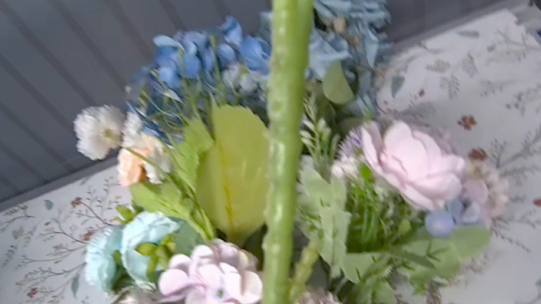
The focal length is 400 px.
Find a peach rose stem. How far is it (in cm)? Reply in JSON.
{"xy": [292, 18], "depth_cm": 6.6}
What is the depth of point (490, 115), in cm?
38.4
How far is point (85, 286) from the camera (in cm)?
46.7
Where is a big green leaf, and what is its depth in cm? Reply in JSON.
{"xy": [323, 212], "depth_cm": 28.8}
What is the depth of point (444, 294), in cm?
30.9
